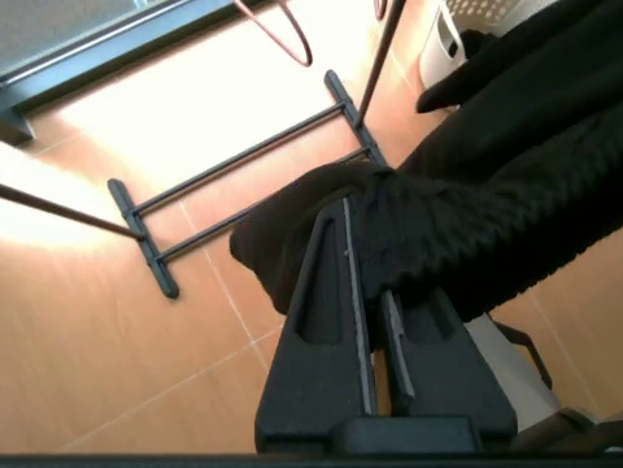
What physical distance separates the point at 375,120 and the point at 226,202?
53.4 centimetres

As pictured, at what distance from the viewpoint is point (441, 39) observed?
3.577 ft

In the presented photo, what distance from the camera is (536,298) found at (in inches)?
50.39

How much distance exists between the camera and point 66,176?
1287 mm

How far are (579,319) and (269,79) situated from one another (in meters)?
1.23

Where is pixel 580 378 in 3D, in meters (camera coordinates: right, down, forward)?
(0.825, 0.444, 1.254)

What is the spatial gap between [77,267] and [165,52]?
708 millimetres

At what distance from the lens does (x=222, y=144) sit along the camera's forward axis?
51.51 inches

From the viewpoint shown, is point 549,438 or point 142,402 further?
point 142,402

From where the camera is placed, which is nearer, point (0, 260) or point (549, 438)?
point (549, 438)

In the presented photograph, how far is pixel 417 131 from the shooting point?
1.34m

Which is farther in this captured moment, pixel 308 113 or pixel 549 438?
pixel 308 113

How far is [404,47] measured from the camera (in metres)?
1.37

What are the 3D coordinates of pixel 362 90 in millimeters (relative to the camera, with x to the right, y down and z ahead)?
(163, -460, 1344)

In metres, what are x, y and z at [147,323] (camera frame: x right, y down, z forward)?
(-0.480, 0.259, 1.248)

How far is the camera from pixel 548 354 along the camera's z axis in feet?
4.14

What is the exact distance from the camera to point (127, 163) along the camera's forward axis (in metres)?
1.29

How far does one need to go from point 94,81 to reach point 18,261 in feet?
1.93

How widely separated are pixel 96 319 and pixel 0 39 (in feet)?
2.61

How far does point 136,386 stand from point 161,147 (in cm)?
70.8

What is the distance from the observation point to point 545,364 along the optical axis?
1.26 meters
